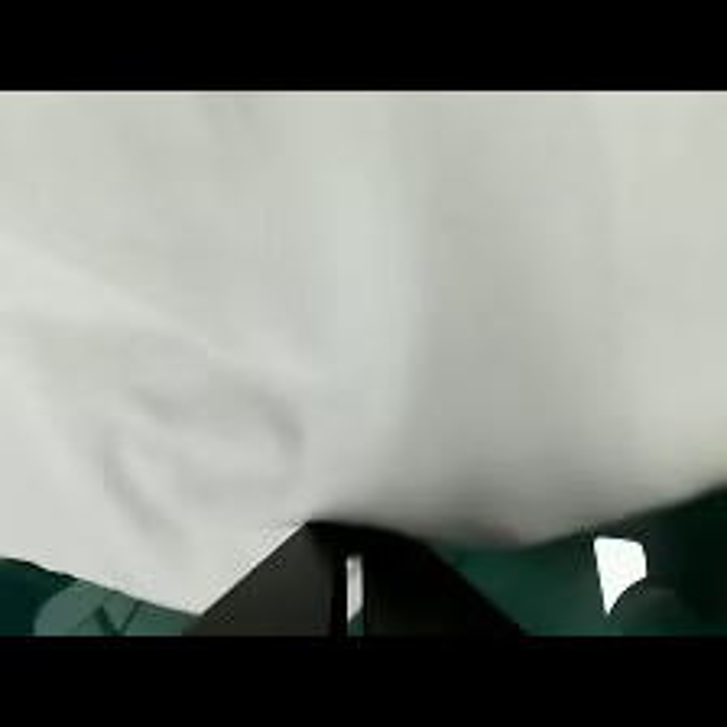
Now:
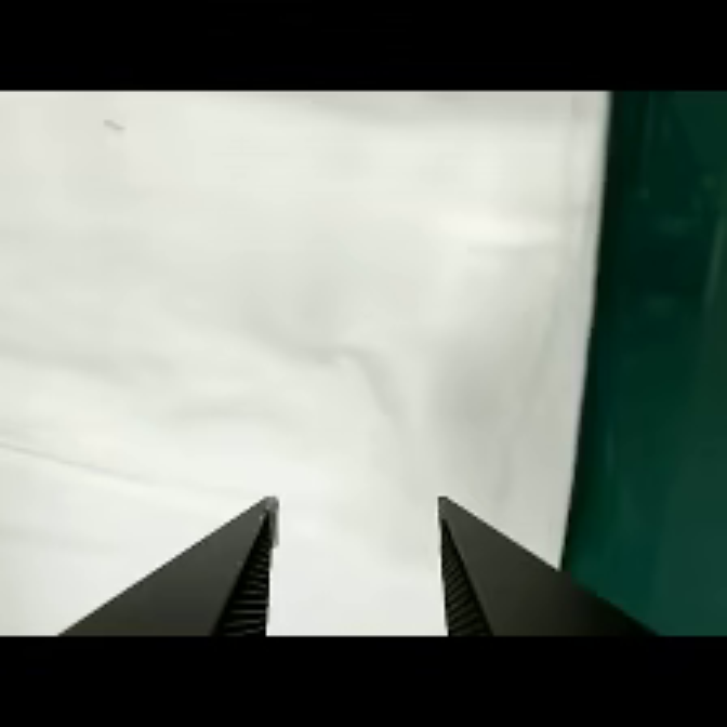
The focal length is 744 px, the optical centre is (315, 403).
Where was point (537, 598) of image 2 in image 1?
on the gripper
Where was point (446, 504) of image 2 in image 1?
on the gripper
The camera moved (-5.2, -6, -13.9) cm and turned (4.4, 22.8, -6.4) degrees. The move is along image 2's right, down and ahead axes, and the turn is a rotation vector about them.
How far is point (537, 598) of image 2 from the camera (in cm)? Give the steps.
Match in image 1: it moves with the camera, so can't triangulate
Depth ≈ 11.3 cm
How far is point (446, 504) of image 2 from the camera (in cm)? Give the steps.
Match in image 1: it moves with the camera, so can't triangulate
Depth ≈ 16.0 cm
